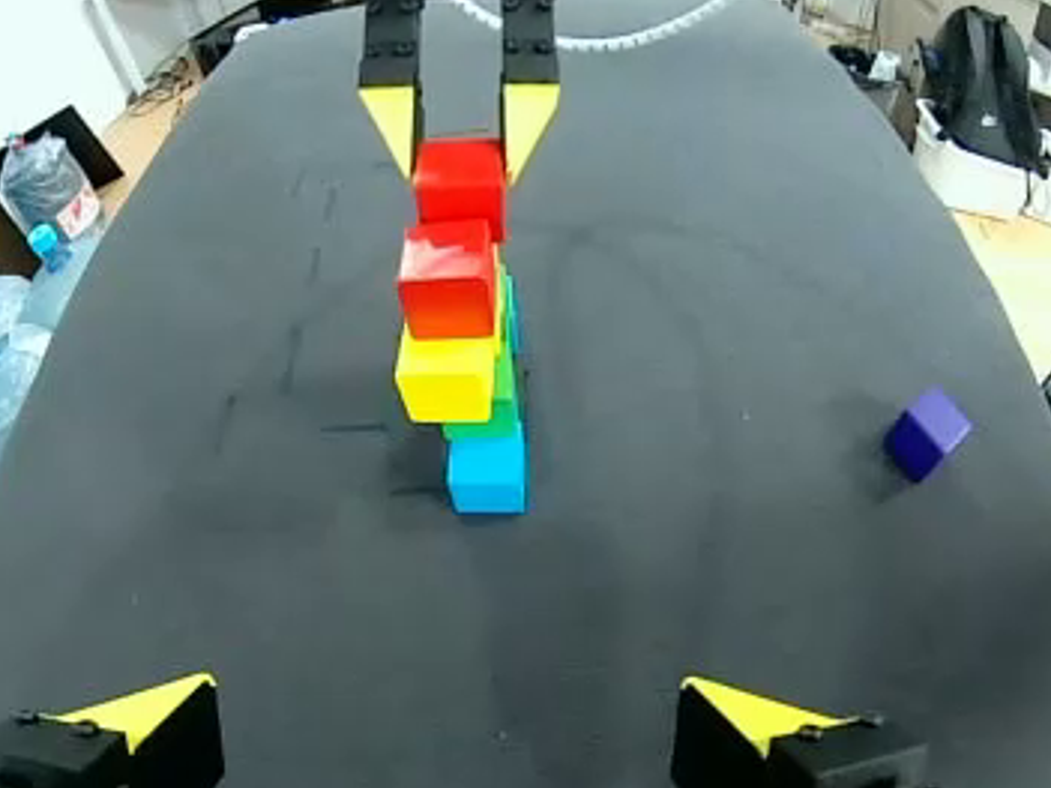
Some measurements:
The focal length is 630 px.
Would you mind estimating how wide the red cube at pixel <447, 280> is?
Approximately 0.031 m.
